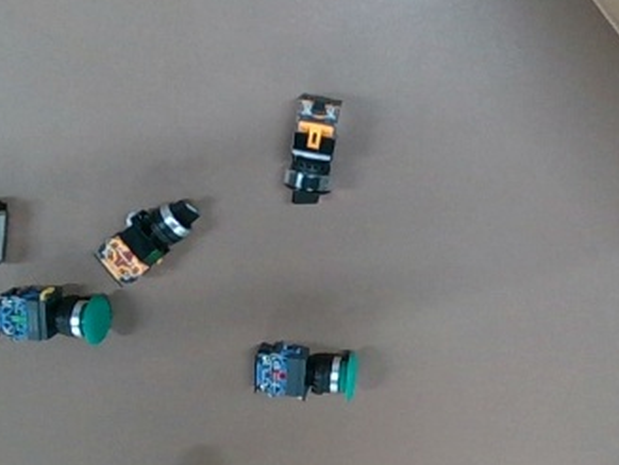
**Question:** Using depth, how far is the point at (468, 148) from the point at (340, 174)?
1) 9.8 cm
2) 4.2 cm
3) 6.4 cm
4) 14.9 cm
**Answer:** 1

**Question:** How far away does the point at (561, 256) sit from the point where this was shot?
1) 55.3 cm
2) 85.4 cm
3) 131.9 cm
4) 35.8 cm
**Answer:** 1

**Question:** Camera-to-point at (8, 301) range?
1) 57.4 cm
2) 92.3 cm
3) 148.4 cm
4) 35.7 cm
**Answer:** 1

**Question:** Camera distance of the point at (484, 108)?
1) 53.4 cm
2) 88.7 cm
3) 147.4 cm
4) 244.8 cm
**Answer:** 1

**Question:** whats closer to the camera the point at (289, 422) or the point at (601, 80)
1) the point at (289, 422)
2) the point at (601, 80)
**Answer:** 2

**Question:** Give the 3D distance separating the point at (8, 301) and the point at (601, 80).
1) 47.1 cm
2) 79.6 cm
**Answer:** 1

